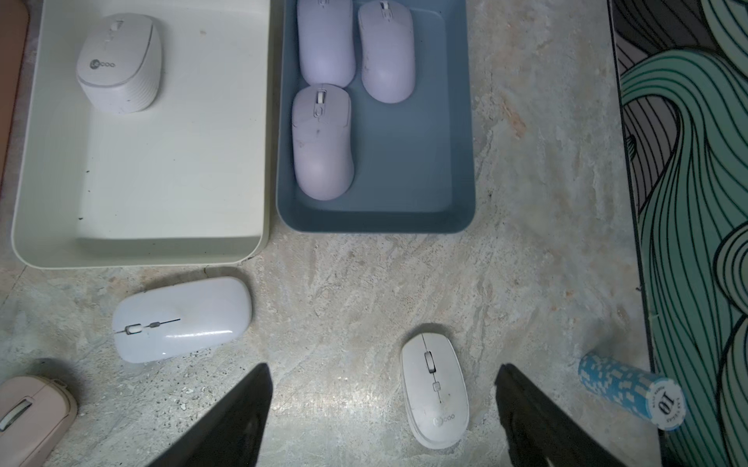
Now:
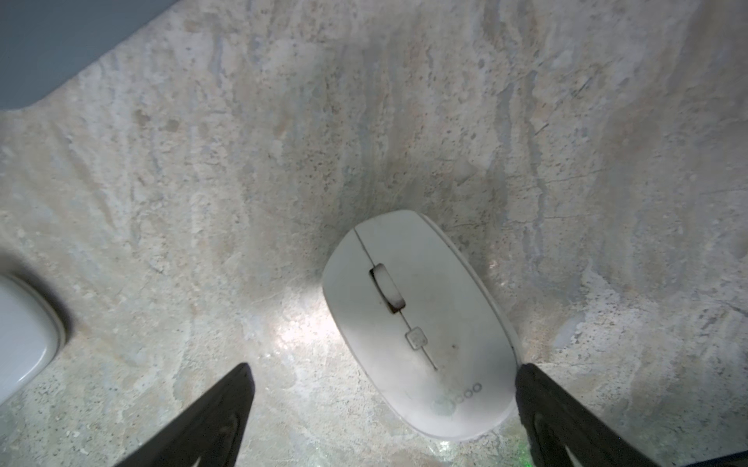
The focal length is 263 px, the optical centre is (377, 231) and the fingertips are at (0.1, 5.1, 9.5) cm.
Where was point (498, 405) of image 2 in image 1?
[459, 427]
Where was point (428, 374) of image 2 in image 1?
[437, 403]
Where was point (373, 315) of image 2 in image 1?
[421, 370]
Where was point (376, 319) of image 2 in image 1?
[422, 372]
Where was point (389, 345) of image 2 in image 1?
[424, 385]
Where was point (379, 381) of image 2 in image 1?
[412, 401]
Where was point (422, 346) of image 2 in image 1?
[438, 390]
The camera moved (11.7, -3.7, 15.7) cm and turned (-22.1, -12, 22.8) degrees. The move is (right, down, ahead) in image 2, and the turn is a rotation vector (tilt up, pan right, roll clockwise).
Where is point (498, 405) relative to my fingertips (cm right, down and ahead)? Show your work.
Match in image 1: (459, 427)
Lens distortion: small, but non-square pixels can throw off triangulation
Depth: about 8.8 cm
Right of the camera: about 4.0 cm
Down from the camera: about 5.4 cm
From the fingertips = (right, down, depth) - fingertips = (4.0, 5.4, 8.8) - (0.1, 5.1, 9.5) = (3.9, 0.3, -0.7) cm
If I closed now, would that point be between the fingertips? maybe
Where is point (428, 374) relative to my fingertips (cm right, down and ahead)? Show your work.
Match in image 1: (437, 403)
Lens distortion: small, but non-square pixels can throw off triangulation
Depth: about 9.1 cm
Right of the camera: about 1.8 cm
Down from the camera: about 4.6 cm
From the fingertips = (right, down, depth) - fingertips = (1.8, 4.6, 9.1) - (0.1, 5.1, 9.5) = (1.7, -0.5, -0.4) cm
If I closed now, would that point be between the fingertips? yes
